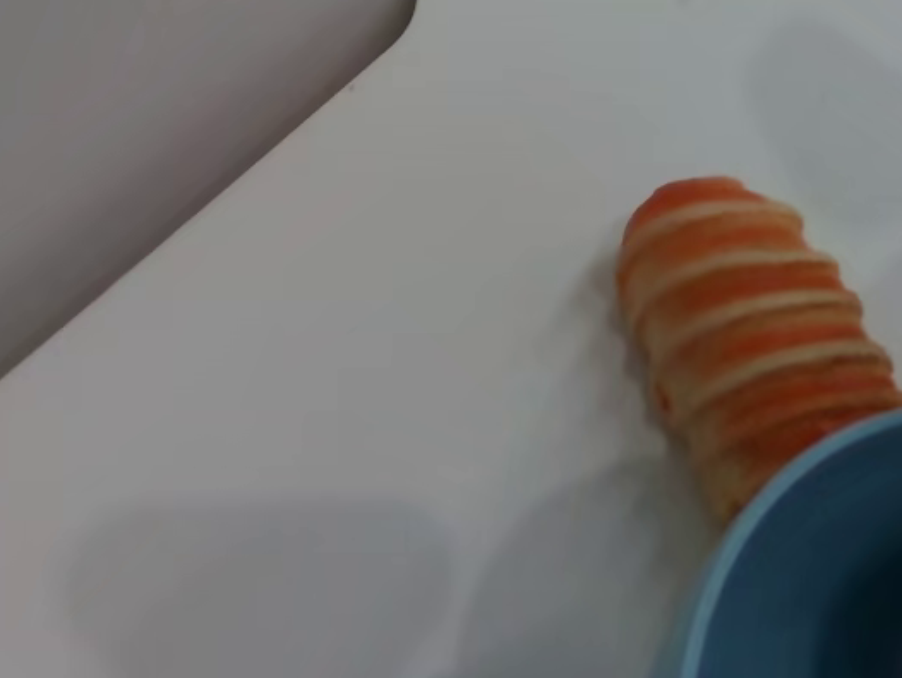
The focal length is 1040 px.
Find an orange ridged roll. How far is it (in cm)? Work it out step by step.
Position in the image: (741, 314)
Edge pixels: (653, 376), (839, 273)
Span in pixels = √((839 − 653)² + (376 − 273)²) = 213 px
Actual span ≈ 6.2 cm
Depth = focal length × actual span ÷ span in pixels = 1040 × 6.2 ÷ 213 = 30.3 cm
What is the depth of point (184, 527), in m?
0.308
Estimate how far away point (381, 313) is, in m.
0.346
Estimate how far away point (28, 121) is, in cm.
32.2
